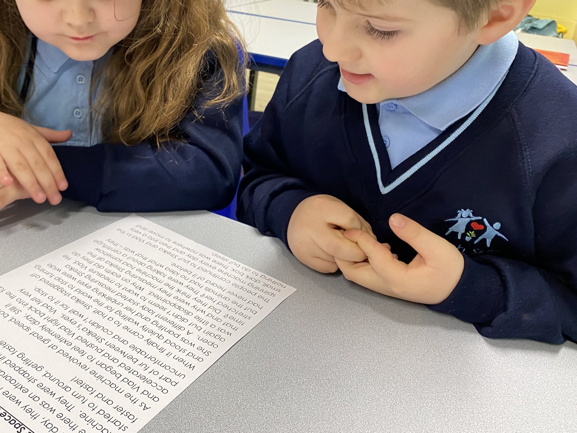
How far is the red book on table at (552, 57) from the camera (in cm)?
173.8
